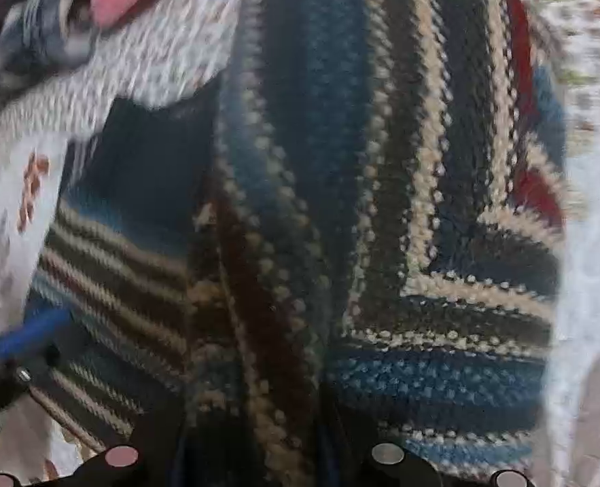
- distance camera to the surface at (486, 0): 0.11 metres
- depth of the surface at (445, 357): 0.11 metres
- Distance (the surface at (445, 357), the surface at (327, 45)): 0.10 metres
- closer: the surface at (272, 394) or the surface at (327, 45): The surface at (272, 394)
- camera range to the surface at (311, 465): 0.09 metres
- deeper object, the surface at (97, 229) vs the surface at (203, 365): The surface at (97, 229)
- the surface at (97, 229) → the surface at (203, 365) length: 0.24 metres
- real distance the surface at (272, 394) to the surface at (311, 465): 0.02 metres
